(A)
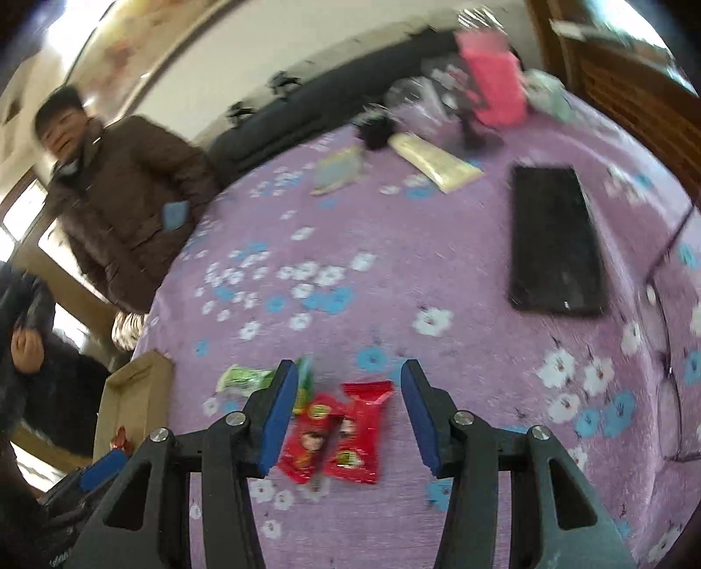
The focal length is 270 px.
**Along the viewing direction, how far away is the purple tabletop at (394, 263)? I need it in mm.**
I'd say 232 mm.

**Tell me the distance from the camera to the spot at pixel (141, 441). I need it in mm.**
Close to 249 mm.

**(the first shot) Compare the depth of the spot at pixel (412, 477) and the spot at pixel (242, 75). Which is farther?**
The spot at pixel (242, 75) is further away.

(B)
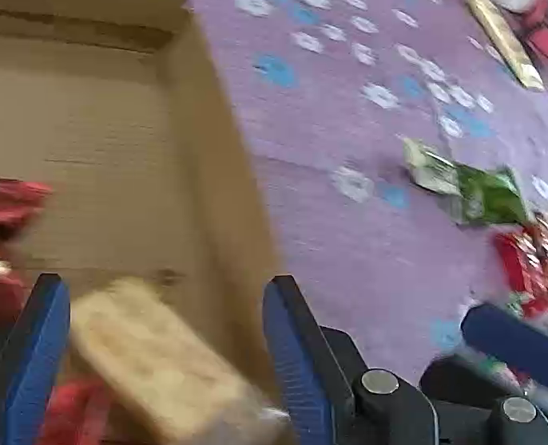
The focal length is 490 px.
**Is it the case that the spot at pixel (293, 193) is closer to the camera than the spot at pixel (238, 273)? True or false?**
false

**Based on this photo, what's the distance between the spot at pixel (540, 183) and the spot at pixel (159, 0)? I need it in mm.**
Roughly 360 mm.

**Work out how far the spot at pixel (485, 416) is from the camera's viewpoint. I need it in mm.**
82 mm.

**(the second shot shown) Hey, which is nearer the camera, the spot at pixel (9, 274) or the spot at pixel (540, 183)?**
Should be the spot at pixel (9, 274).

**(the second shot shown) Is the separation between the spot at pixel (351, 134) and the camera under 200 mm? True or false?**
false

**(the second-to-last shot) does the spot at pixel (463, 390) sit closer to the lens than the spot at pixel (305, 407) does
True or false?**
true

